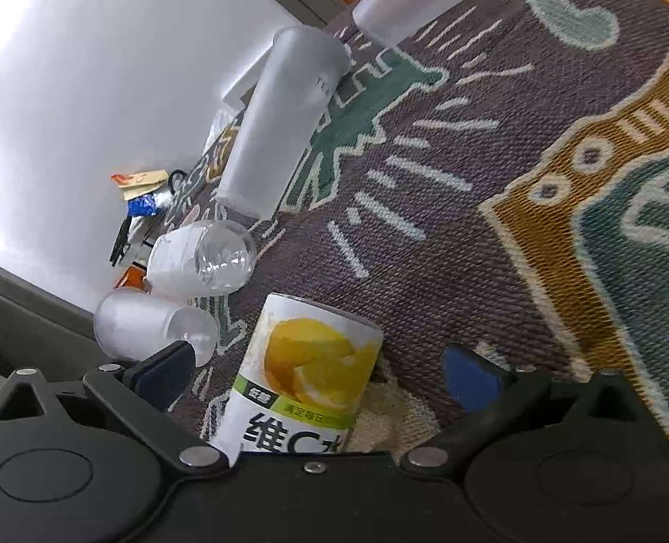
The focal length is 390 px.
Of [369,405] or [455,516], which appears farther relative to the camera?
[369,405]

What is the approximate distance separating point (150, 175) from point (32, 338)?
179.0cm

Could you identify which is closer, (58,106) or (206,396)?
(206,396)

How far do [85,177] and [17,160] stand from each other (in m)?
0.482

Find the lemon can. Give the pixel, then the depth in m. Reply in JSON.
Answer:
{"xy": [309, 377], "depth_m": 0.161}

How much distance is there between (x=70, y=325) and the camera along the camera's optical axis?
2.413m

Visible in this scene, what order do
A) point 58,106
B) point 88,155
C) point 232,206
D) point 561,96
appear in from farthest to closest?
point 88,155
point 58,106
point 232,206
point 561,96

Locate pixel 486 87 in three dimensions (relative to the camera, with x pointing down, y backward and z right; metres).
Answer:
(-0.117, -0.218, 0.100)

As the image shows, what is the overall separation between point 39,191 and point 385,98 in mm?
2415

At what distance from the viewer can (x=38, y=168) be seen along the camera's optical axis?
1.721 metres

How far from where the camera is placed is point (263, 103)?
1.076 ft

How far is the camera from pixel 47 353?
2.446 m

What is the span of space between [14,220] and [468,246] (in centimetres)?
281.3

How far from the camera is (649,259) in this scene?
0.382 ft

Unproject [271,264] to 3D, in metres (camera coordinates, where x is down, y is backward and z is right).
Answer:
(-0.006, -0.316, -0.052)

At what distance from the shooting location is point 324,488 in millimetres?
52

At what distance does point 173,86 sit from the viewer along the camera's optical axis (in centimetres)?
160.3

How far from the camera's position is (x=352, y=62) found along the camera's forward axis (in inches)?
14.81
